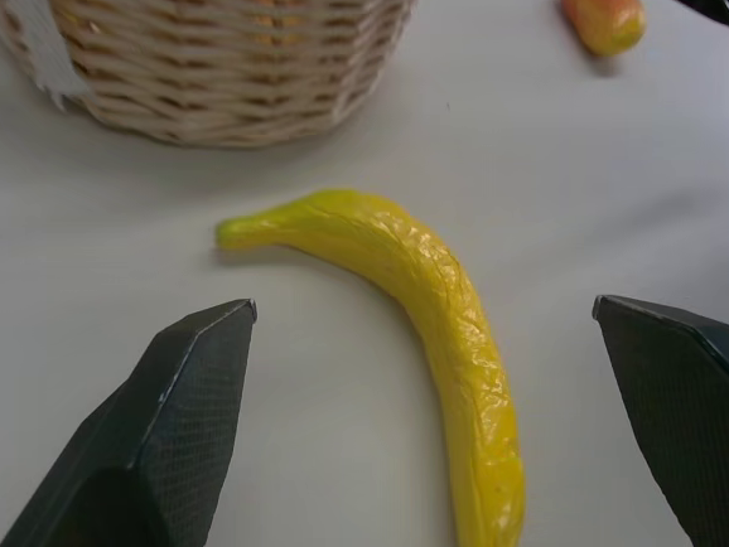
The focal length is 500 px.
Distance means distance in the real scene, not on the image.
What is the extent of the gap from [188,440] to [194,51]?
0.167 metres

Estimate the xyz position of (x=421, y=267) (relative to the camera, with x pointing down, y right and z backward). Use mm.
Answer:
(-2, 22, -194)

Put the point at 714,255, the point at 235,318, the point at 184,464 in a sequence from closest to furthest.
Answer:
1. the point at 184,464
2. the point at 235,318
3. the point at 714,255

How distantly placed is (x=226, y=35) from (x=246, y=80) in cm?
2.1

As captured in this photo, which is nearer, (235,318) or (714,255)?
(235,318)

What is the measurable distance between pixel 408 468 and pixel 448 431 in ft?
0.063

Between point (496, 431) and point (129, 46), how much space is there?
19.2 centimetres

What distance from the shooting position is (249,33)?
18.5 cm

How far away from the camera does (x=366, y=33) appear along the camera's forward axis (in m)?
0.205

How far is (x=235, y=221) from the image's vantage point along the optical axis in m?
0.199

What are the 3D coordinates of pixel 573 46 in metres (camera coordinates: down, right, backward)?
(-0.193, 0.176, -0.416)

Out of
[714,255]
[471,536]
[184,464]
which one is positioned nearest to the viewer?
[184,464]

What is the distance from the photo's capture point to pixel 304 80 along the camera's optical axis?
0.212 m

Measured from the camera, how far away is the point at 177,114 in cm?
21.3

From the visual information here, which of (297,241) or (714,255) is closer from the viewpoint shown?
(297,241)

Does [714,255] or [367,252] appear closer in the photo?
[367,252]

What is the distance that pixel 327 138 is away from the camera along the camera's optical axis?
0.254 meters

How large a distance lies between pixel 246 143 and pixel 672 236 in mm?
257

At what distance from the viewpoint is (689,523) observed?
7.2 cm

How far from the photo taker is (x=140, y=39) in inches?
7.21

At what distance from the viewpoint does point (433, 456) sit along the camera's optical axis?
17.8 centimetres

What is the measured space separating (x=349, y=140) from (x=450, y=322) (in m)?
0.120

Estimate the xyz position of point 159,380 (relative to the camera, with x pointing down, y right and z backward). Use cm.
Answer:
(1.4, -2.7, -6.5)
